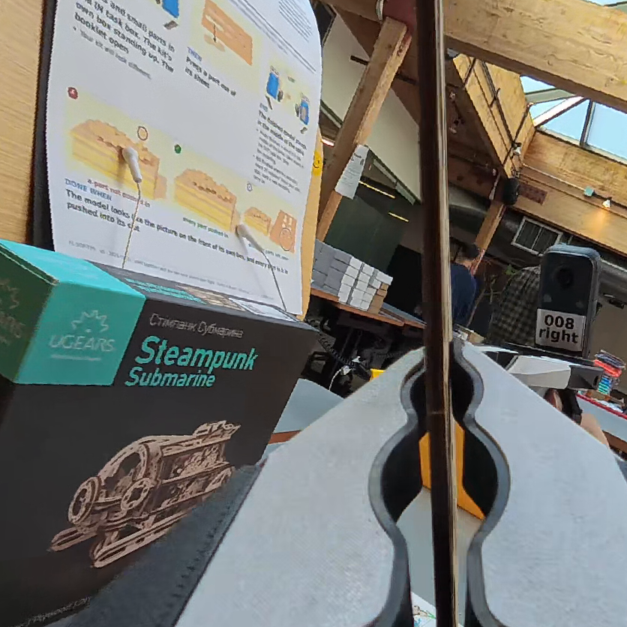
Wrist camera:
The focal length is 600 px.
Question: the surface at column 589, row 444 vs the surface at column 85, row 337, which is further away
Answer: The surface at column 85, row 337

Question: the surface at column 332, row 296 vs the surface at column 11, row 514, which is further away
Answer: The surface at column 332, row 296

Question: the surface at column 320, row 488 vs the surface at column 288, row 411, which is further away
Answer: The surface at column 288, row 411

